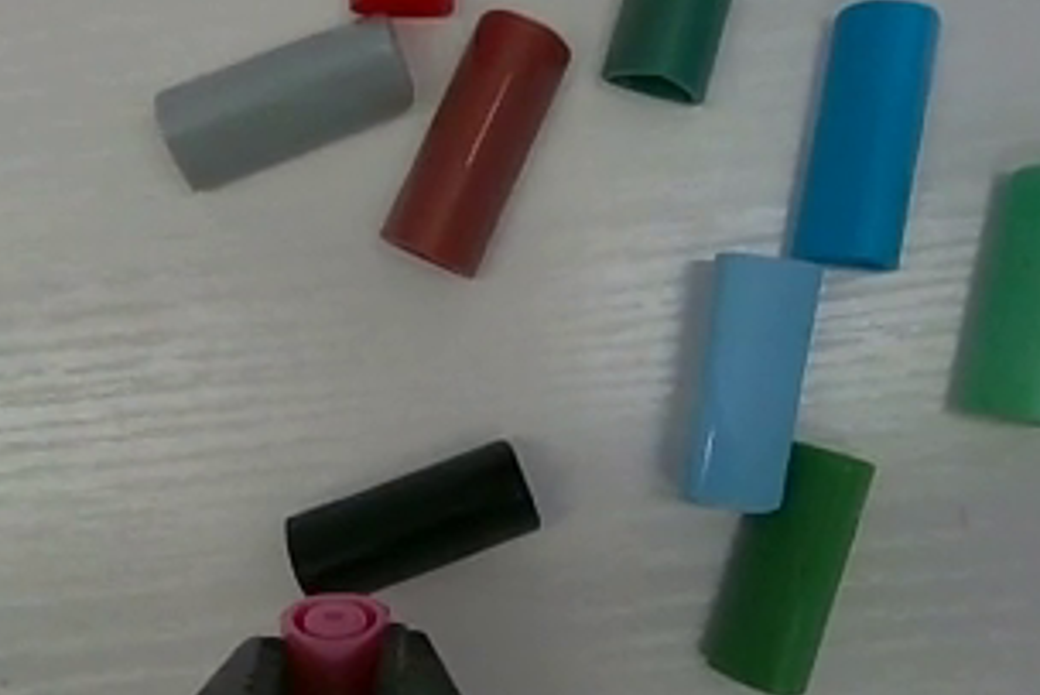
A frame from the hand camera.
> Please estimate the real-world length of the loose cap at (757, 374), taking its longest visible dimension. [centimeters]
3 centimeters
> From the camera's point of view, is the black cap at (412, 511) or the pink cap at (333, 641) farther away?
The black cap
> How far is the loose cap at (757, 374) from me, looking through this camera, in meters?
0.16 meters
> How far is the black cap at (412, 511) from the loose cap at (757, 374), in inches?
2 inches
